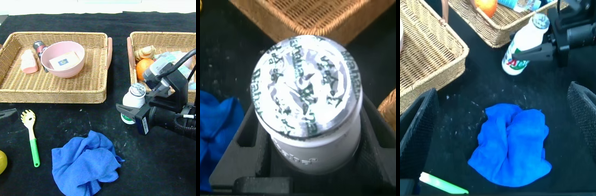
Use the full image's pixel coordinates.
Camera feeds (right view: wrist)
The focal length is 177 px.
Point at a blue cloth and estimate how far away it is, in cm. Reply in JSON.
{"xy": [511, 144], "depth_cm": 31.4}
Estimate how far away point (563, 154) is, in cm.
37.2
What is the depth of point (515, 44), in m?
0.336
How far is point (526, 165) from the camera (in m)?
0.302
